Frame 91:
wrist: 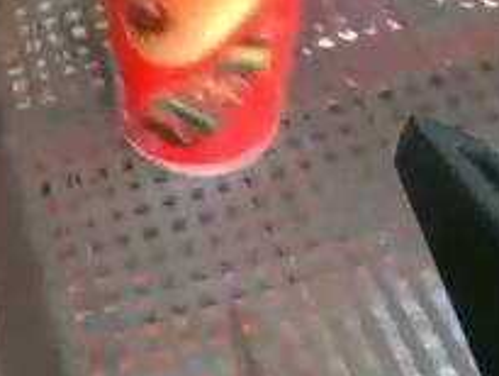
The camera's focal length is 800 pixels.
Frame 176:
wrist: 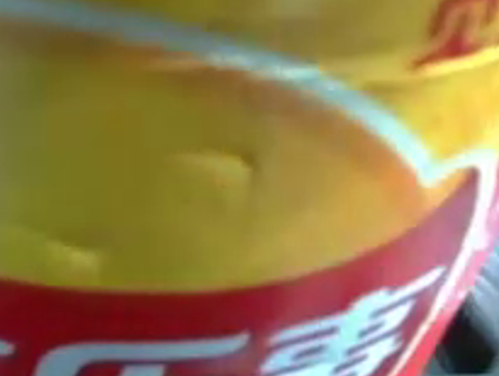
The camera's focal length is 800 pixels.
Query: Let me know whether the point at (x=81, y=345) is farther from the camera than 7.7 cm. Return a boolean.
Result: False
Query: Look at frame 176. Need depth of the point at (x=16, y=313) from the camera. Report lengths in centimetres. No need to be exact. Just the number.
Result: 5
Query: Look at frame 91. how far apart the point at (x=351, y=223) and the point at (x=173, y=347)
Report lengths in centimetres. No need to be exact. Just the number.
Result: 8
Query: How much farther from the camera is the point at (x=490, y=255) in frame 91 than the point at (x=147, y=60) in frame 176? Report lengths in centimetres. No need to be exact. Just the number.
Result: 7
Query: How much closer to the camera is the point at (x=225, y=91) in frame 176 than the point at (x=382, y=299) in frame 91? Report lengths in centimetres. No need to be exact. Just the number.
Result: 27
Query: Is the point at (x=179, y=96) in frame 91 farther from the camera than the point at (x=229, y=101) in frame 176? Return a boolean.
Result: True
